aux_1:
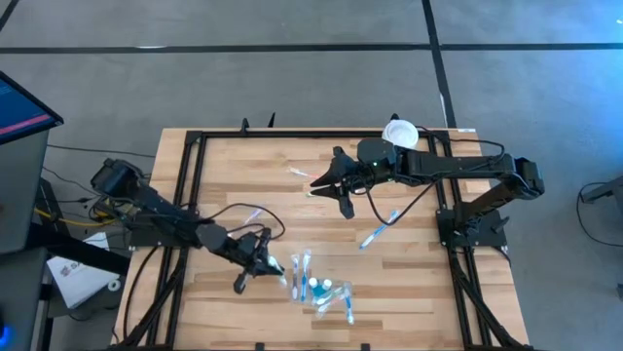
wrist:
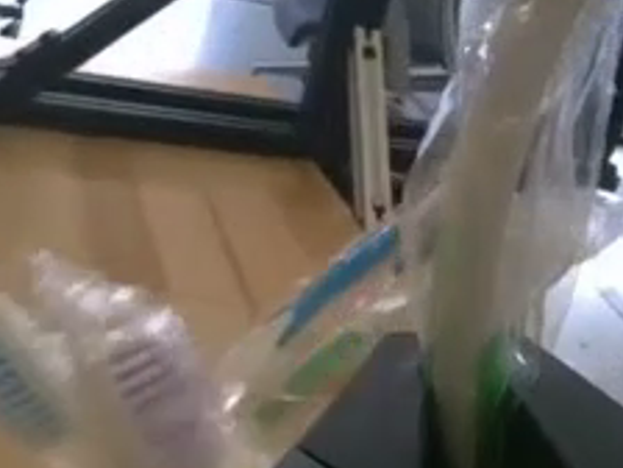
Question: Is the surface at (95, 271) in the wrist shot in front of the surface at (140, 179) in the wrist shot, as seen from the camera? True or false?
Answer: true

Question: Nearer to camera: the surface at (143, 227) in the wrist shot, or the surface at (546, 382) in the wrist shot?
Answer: the surface at (546, 382) in the wrist shot

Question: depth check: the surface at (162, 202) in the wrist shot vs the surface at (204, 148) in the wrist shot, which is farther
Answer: the surface at (204, 148) in the wrist shot

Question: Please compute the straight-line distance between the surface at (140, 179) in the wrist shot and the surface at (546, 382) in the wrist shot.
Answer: 50.9 centimeters

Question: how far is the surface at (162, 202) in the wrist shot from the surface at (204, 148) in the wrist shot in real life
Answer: 9.8 centimeters

